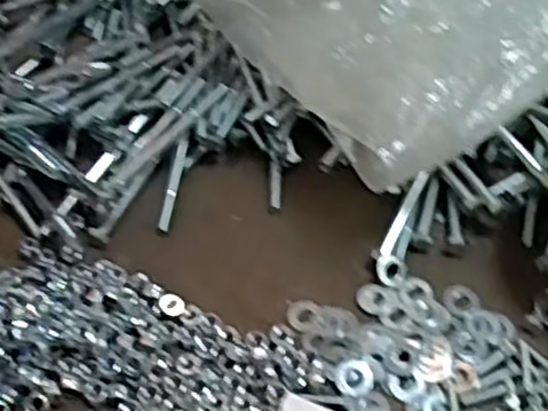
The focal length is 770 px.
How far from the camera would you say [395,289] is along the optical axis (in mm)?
451

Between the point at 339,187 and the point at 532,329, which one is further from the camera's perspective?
the point at 339,187

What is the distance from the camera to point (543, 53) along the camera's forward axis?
0.43 meters

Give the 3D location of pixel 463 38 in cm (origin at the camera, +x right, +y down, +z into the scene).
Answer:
(11.0, -9.7, 43.9)

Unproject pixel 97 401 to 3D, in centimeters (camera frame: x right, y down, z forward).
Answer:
(-9.5, 10.6, 42.0)

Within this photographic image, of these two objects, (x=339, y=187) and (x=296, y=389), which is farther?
(x=339, y=187)

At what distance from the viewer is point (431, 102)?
409 mm

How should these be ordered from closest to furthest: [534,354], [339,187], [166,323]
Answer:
[534,354]
[166,323]
[339,187]

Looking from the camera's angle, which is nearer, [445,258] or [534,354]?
[534,354]

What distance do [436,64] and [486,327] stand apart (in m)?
0.15

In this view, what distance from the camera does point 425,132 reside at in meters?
0.41

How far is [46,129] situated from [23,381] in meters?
0.21

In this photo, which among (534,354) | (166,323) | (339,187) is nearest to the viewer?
(534,354)

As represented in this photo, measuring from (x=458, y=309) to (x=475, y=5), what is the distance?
0.603ft

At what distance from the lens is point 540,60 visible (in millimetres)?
434

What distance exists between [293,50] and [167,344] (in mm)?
201

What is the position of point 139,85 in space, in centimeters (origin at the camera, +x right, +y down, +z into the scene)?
(-9.8, -8.8, 56.1)

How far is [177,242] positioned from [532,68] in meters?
0.24

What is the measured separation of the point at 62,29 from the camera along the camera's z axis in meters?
0.63

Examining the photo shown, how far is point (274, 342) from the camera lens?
0.43 m

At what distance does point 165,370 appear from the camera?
426 millimetres

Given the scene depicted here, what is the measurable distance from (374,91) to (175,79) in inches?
7.00

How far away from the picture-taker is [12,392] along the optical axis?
1.400 feet
